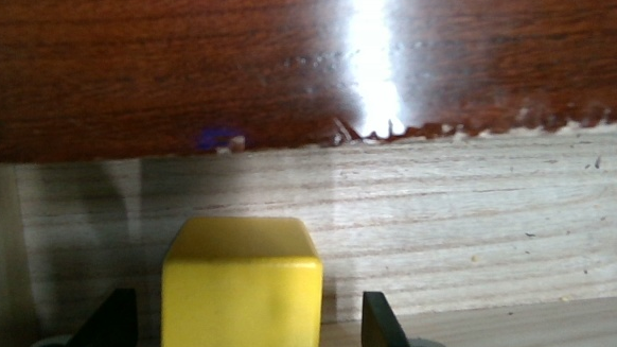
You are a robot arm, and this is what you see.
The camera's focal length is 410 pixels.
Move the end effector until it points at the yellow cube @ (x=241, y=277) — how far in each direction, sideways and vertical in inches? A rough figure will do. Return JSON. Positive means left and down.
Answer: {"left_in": 0, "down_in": -1}
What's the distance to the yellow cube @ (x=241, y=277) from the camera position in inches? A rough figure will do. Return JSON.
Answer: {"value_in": 5}
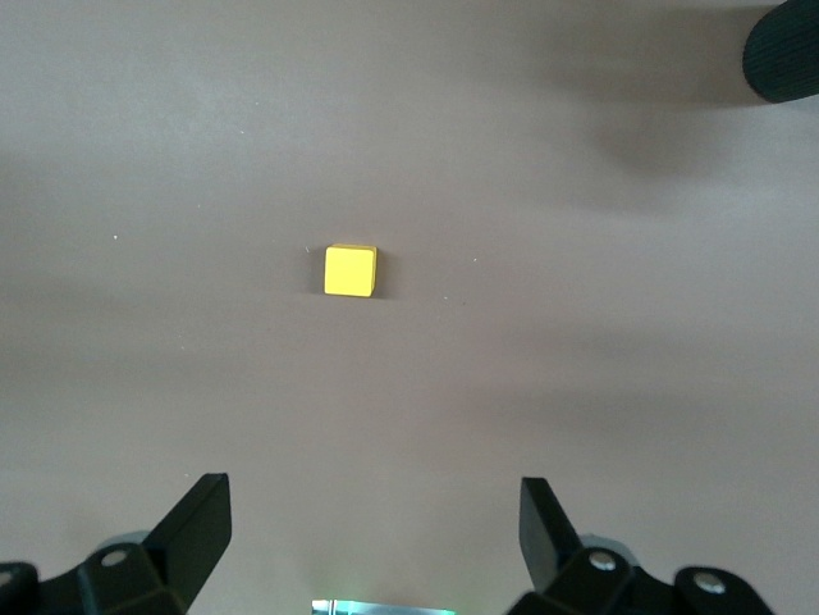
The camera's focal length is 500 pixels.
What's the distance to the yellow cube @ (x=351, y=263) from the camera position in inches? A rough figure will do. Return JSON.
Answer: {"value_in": 20}
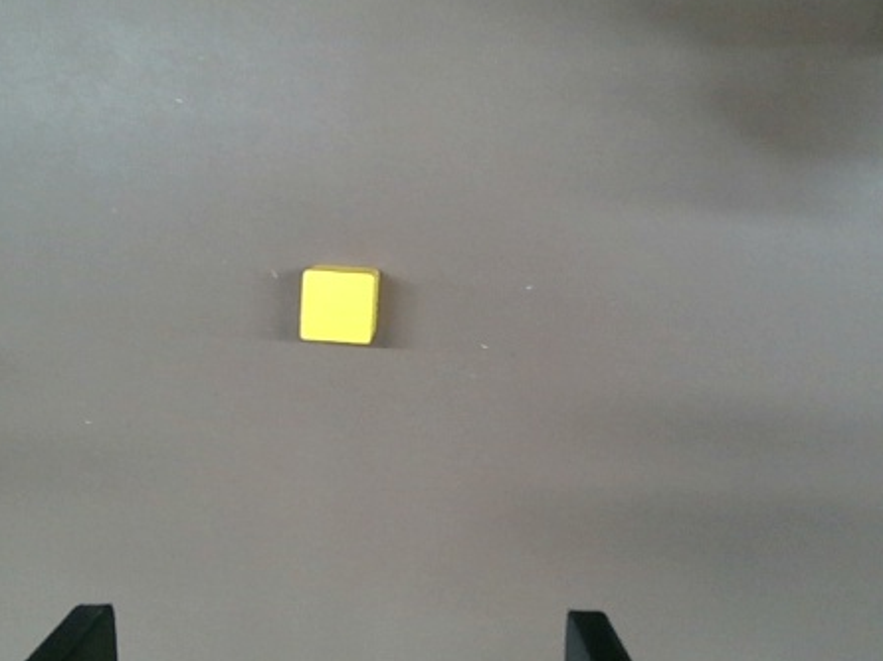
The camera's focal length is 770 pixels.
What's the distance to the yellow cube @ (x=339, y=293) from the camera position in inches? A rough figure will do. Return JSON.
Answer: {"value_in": 21}
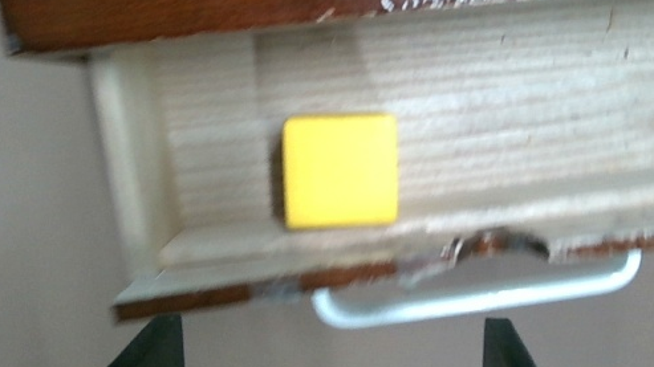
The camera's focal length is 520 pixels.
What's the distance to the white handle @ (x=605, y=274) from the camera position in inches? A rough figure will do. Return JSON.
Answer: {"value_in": 11}
